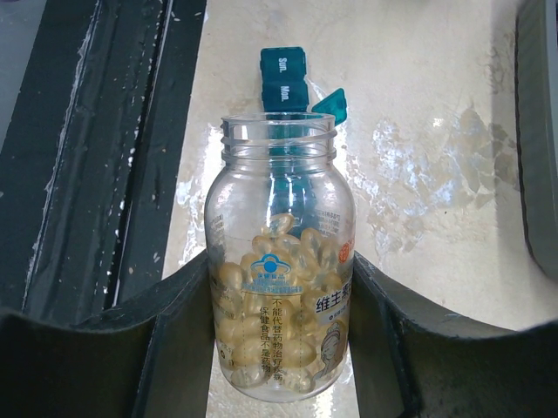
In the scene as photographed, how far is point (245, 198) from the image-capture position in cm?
9.9

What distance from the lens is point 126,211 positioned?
0.29 metres

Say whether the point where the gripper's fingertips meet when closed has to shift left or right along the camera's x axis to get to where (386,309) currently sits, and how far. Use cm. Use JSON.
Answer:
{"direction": "right", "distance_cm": 2.6}

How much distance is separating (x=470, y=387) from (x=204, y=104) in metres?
0.31

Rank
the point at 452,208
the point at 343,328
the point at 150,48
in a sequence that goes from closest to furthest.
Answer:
the point at 343,328
the point at 452,208
the point at 150,48

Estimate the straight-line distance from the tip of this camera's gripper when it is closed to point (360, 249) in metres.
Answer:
0.16

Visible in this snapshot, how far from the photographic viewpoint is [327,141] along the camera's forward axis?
9.8 centimetres

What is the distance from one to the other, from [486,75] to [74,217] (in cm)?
40.4

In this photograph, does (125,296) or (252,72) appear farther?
(252,72)

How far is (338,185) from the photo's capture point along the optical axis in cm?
10.6

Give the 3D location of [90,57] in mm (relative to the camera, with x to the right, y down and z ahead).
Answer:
(-183, -147, 318)

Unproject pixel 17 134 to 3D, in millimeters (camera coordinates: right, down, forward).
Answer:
(-234, -70, 296)

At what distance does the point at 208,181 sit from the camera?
30.1 centimetres

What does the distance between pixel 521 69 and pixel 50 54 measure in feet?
1.45

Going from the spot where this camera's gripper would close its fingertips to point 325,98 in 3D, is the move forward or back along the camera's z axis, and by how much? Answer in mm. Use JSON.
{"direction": "forward", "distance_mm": 130}

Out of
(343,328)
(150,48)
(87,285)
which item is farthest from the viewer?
(150,48)

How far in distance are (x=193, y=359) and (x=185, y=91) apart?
28.2cm

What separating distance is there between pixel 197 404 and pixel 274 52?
0.926 feet

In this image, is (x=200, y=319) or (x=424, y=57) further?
(x=424, y=57)

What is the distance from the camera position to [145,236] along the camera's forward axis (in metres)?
0.29

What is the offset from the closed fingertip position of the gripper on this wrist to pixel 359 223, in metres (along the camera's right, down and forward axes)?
(0.065, -0.010, 0.149)

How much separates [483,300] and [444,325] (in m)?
0.26

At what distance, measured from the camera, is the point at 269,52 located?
0.986ft

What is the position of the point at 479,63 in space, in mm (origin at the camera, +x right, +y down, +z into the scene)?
(193, -151, 339)

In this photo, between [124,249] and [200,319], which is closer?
[200,319]

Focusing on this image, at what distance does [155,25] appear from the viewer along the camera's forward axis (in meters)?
0.33

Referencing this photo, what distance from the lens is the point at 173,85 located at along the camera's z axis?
0.32 metres
